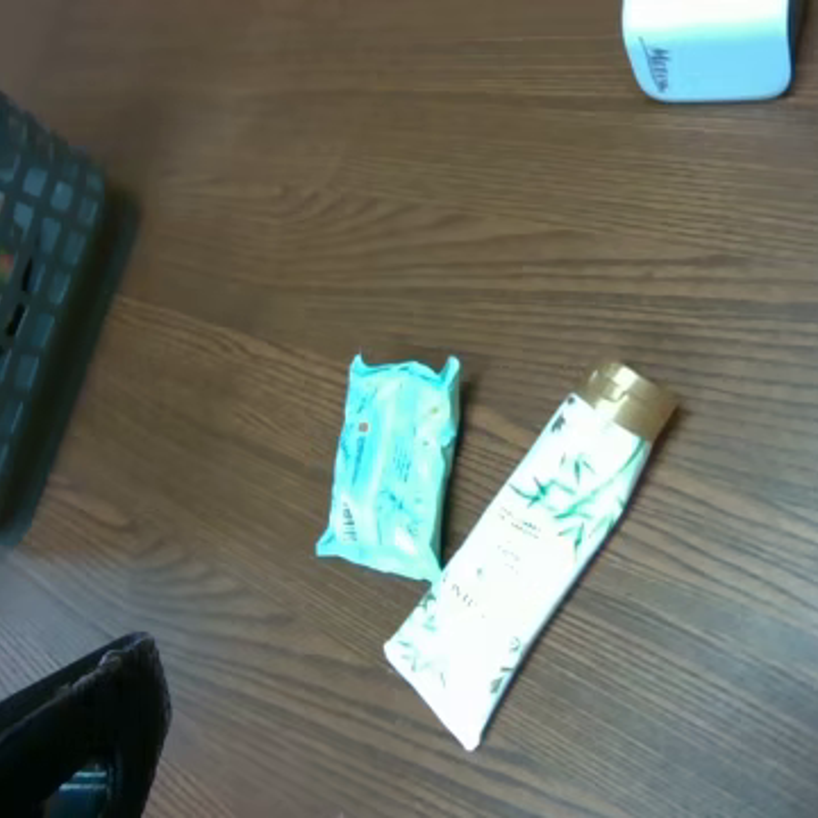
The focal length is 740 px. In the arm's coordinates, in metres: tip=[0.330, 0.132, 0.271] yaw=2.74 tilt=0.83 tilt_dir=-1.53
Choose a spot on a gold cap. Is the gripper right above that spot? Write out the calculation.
Gold cap: at (625, 398)
Where the gripper would land: (776, 647)
Offset right in the image ≈ -0.056 m
Offset up in the image ≈ 0.116 m
Image right, in the arm's axes = (cos(yaw), sin(yaw)) = (cos(2.74), sin(2.74)) = (-0.920, 0.391)
Image up, in the arm's axes = (-sin(yaw), cos(yaw)) = (-0.391, -0.920)
Move = offset right × image right + offset up × image up = -0.056 × (-0.920, 0.391) + 0.116 × (-0.391, -0.920) = (0.006, -0.129) m
New position = tip + move = (0.330, 0.132) + (0.006, -0.129) = (0.336, 0.003) m
Length of the move = √(0.006² + (-0.129)²) = 0.129 m
Lined up (within 0.02 m)? 0.129 ≥ 0.02, so no
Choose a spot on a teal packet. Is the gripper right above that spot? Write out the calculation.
Teal packet: at (398, 432)
Where the gripper would land: (776, 647)
Offset right in the image ≈ -0.197 m
Offset up in the image ≈ 0.118 m
Image right, in the arm's axes = (cos(yaw), sin(yaw)) = (cos(2.74), sin(2.74)) = (-0.920, 0.391)
Image up, in the arm's axes = (-sin(yaw), cos(yaw)) = (-0.391, -0.920)
Move = offset right × image right + offset up × image up = -0.197 × (-0.920, 0.391) + 0.118 × (-0.391, -0.920) = (0.135, -0.186) m
New position = tip + move = (0.330, 0.132) + (0.135, -0.186) = (0.465, -0.054) m
Length of the move = √(0.135² + (-0.186)²) = 0.230 m
Lined up (within 0.02 m)? 0.230 ≥ 0.02, so no
